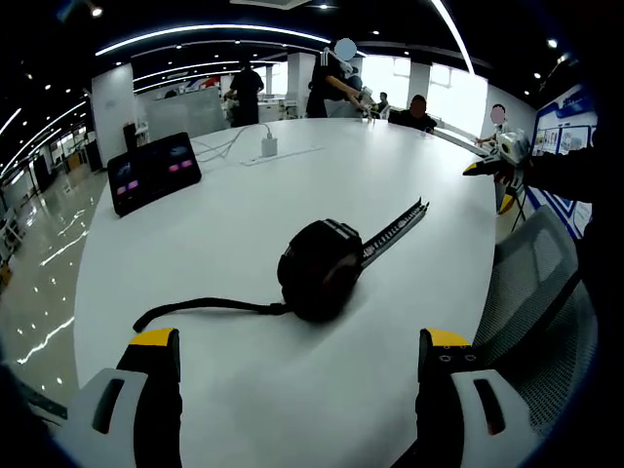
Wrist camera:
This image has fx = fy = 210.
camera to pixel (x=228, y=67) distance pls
417.5 centimetres
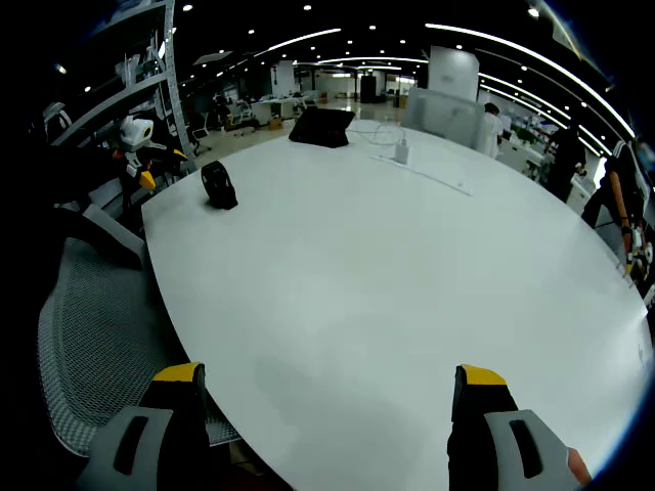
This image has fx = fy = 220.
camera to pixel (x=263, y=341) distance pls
20.4 centimetres
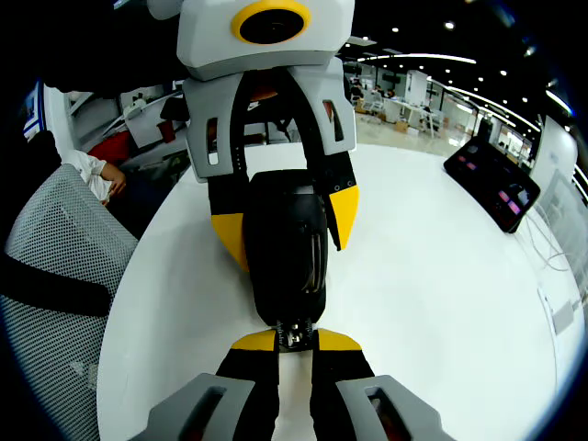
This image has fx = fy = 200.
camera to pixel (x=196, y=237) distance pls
20.5 centimetres
